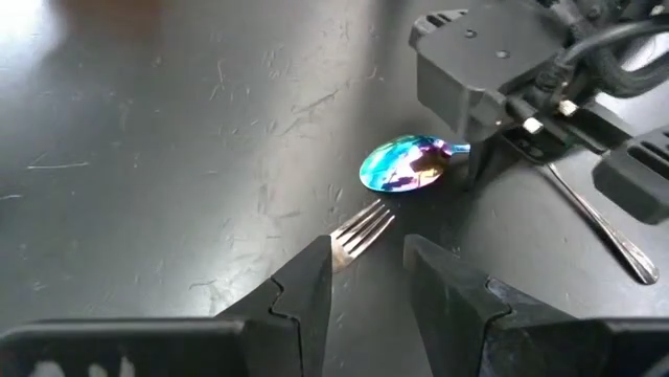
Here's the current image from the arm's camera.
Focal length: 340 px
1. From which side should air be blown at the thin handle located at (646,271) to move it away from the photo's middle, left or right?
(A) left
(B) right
(A)
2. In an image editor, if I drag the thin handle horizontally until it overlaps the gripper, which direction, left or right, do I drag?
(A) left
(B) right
(A)
